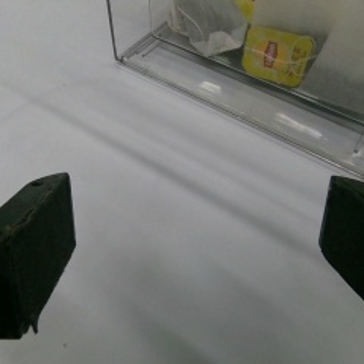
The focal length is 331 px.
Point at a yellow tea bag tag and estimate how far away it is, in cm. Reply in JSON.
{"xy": [279, 52], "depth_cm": 16.2}
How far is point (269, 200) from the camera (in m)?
0.15
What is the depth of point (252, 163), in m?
0.16
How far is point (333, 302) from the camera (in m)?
0.12
